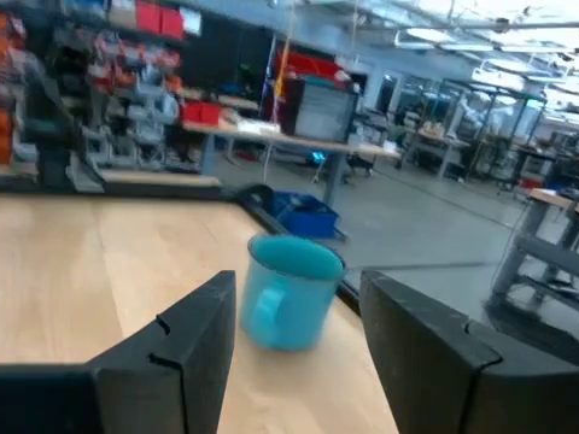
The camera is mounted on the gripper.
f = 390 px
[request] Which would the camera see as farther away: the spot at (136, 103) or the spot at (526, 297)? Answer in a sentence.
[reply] Of the two, the spot at (136, 103) and the spot at (526, 297), the farther is the spot at (526, 297).
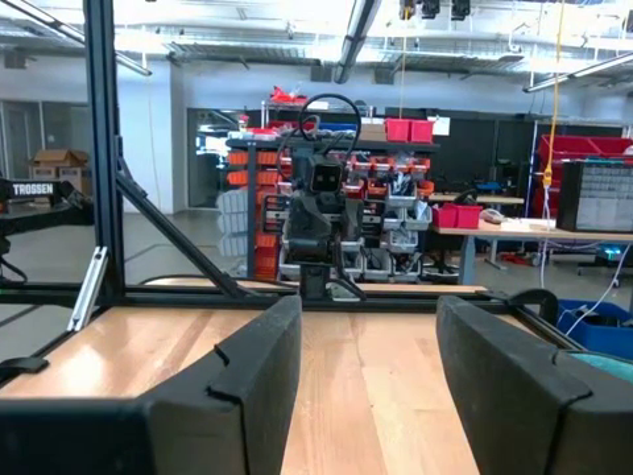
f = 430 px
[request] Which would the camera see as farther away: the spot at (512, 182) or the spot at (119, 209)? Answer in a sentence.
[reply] Of the two, the spot at (512, 182) and the spot at (119, 209), the farther is the spot at (512, 182).
